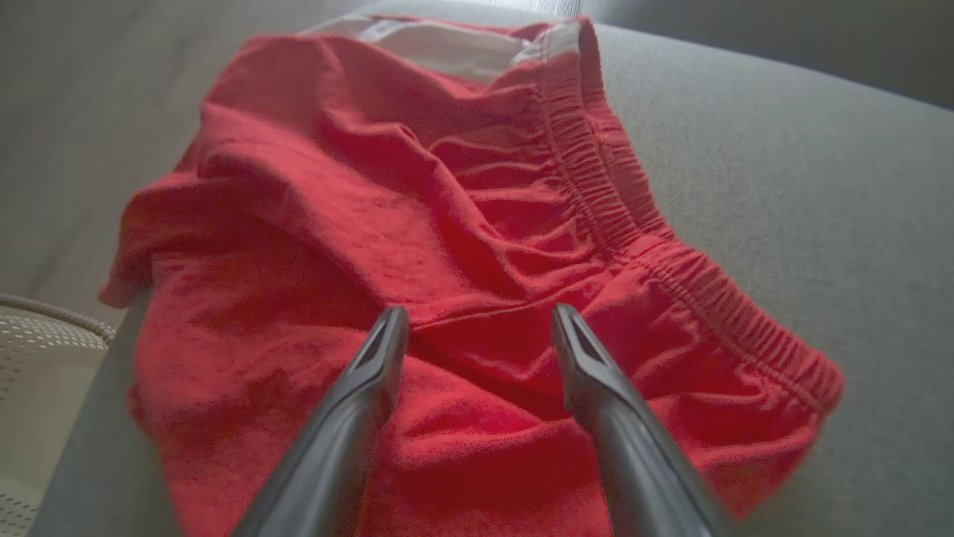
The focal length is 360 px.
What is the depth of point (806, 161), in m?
0.152
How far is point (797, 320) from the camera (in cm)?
12.4
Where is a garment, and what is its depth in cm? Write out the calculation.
Location: (408, 174)
Opposite edges: (110, 276), (727, 276)
Apparent size = 727 − 110 = 617 px
Actual size ≈ 21.9 cm
Depth = focal length × actual size / apparent size = 360 × 21.9 / 617 = 12.8 cm
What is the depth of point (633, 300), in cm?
10.9
